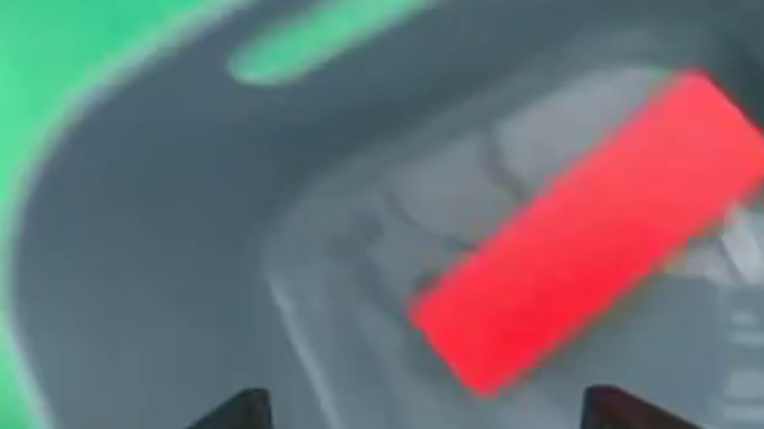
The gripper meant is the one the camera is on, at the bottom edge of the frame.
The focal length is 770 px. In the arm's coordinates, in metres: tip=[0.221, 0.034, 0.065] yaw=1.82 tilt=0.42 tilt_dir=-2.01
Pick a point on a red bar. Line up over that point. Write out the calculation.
Red bar: at (595, 232)
Where the gripper would land: (483, 358)
Offset right in the picture ~ 0.021 m
Offset up in the picture ~ 0.026 m
Picture right, in the arm's axes = (cos(yaw), sin(yaw)) = (cos(1.82), sin(1.82)) = (-0.247, 0.969)
Picture up, in the arm's axes = (-sin(yaw), cos(yaw)) = (-0.969, -0.247)
Move = offset right * picture right + offset up * picture up = 0.021 * (-0.247, 0.969) + 0.026 * (-0.969, -0.247) = (-0.030, 0.014) m
Goal = tip + move = (0.221, 0.034) + (-0.030, 0.014) = (0.191, 0.048) m
Distance to move = sqrt((-0.030)**2 + 0.014**2) = 0.033 m
Lined up already (within 0.02 m)? 0.033 >= 0.02, so no
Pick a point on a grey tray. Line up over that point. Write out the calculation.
Grey tray: at (137, 239)
Where the gripper would land: (483, 358)
Offset right in the picture ~ -0.058 m
Offset up in the picture ~ 0.024 m
Picture right, in the arm's axes = (cos(yaw), sin(yaw)) = (cos(1.82), sin(1.82)) = (-0.247, 0.969)
Picture up, in the arm's axes = (-sin(yaw), cos(yaw)) = (-0.969, -0.247)
Move = offset right * picture right + offset up * picture up = -0.058 * (-0.247, 0.969) + 0.024 * (-0.969, -0.247) = (-0.009, -0.062) m
Goal = tip + move = (0.221, 0.034) + (-0.009, -0.062) = (0.212, -0.028) m
Distance to move = sqrt((-0.009)**2 + (-0.062)**2) = 0.063 m
Lined up already (within 0.02 m)? 0.063 >= 0.02, so no
